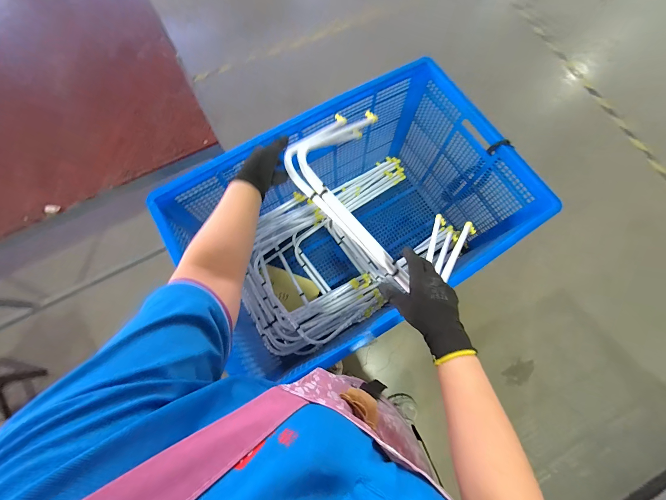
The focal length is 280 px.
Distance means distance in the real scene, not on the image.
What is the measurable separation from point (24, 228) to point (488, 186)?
1.49m

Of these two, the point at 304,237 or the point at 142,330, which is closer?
the point at 142,330

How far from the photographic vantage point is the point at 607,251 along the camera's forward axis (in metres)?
1.80

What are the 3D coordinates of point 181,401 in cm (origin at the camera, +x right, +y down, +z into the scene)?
(-11.1, 11.1, 20.7)

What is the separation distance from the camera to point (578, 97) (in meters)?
1.82

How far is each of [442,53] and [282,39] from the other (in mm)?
1313

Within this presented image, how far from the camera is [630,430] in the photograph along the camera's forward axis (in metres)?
1.37

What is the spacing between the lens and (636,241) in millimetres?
1711

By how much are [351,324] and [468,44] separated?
7.984ft

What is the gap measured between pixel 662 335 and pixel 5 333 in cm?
320.8

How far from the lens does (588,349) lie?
4.552ft

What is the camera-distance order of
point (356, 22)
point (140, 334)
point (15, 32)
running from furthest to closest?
point (356, 22)
point (15, 32)
point (140, 334)

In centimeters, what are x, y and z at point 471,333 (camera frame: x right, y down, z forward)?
(68.4, 41.2, 139.6)

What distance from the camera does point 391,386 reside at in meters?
1.30

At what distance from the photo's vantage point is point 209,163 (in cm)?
89.0

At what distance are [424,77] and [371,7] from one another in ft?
4.55

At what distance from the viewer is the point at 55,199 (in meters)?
0.80

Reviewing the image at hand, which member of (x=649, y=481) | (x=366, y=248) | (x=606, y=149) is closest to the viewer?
(x=366, y=248)

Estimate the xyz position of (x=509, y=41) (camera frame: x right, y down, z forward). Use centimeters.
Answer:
(129.3, -152.1, 207.2)

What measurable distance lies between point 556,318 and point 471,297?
41.9 cm

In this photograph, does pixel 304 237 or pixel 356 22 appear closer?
pixel 304 237

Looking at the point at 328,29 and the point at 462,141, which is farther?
the point at 328,29

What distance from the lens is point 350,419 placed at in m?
0.23
